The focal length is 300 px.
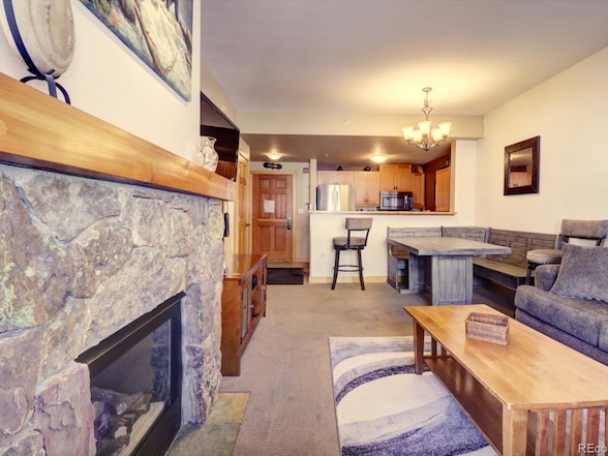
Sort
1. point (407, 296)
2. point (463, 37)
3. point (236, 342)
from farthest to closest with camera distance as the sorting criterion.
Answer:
1. point (407, 296)
2. point (463, 37)
3. point (236, 342)

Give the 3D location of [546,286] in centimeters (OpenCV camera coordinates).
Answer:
(191, 46, 230)

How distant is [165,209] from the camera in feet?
3.72

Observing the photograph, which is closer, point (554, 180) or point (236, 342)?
point (236, 342)

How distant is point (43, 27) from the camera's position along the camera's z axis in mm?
604

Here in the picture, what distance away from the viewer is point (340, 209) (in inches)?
228

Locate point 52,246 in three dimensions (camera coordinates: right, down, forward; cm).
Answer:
(-52, 4, 65)

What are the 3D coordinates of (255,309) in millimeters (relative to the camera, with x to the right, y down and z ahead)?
(-410, 703, 2610)

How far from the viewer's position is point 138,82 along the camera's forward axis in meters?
1.05

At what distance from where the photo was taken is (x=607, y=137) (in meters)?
2.57

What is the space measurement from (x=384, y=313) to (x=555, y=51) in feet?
9.52

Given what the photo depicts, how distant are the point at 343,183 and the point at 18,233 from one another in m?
6.26

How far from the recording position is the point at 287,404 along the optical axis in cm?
163

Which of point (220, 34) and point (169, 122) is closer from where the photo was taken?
point (169, 122)

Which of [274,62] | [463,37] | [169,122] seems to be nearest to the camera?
[169,122]

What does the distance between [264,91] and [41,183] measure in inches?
134

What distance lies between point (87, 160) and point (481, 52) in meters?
3.22

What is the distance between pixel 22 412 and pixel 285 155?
561cm

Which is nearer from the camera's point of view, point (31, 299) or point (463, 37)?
point (31, 299)

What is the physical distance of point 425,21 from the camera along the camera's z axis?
7.36 feet

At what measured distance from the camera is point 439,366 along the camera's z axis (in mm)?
1696

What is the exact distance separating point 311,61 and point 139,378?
286 centimetres

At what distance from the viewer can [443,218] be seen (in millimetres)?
4586
